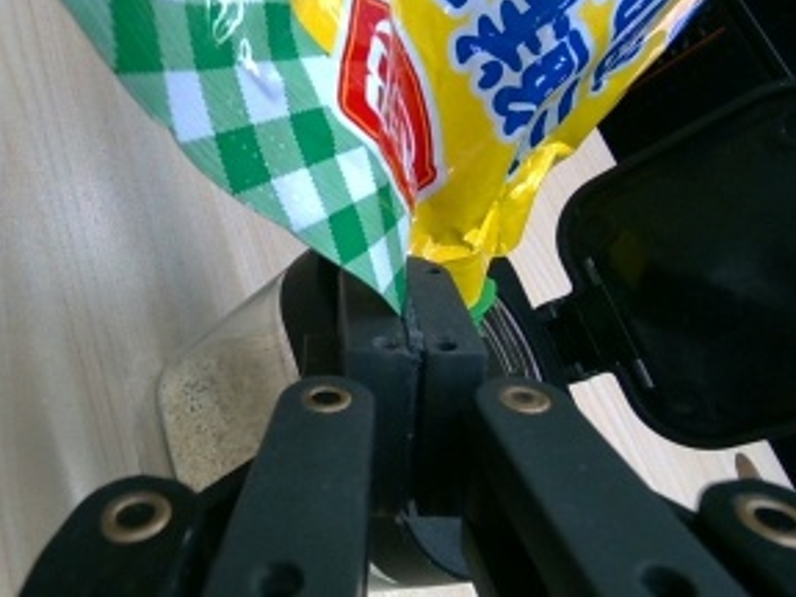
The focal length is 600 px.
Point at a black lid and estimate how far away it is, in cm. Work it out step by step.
Location: (742, 239)
Endpoints: (706, 119), (782, 430)
Span in the image = √((782 - 706)² + (430 - 119)²) = 320 px
Real span ≈ 7.5 cm
Distance from the camera = focal length · real span / span in the image = 600 · 7.5 / 320 = 14.1 cm
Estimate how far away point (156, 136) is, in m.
0.216
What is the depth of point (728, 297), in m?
0.142
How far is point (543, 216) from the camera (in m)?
0.393
